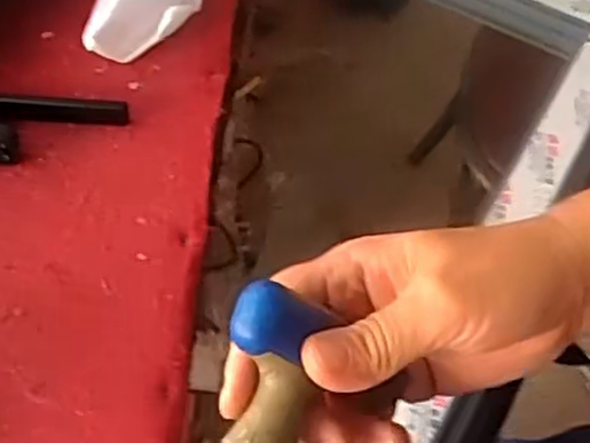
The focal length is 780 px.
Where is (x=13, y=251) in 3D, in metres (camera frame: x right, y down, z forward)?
(-0.203, 0.022, 0.553)

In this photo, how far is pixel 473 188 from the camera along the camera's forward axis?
1.156 meters

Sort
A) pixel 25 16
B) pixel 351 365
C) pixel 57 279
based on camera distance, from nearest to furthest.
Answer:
pixel 351 365, pixel 57 279, pixel 25 16

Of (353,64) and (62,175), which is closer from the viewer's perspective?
(62,175)

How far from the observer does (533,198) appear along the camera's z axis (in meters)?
0.548

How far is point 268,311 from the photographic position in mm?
277

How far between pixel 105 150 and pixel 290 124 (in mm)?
1094

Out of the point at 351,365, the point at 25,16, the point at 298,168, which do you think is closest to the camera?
the point at 351,365

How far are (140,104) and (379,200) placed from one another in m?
1.117

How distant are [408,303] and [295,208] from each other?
4.527ft

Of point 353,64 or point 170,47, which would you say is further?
point 353,64

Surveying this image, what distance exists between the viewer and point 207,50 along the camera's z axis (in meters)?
0.681

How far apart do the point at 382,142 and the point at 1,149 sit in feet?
3.819

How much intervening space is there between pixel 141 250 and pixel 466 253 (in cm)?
31.6

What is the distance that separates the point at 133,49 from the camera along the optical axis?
650 millimetres

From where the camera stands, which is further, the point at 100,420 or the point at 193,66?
the point at 193,66

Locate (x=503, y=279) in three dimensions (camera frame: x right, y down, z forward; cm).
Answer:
(7.5, 2.1, 29.1)

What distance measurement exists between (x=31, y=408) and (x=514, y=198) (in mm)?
347

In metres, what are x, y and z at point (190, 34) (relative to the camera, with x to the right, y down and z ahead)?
(-0.092, -0.166, 0.684)

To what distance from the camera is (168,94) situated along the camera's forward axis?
0.652m

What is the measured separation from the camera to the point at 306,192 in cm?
168.0

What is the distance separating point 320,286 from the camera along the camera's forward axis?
1.002ft

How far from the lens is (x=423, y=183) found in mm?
1710
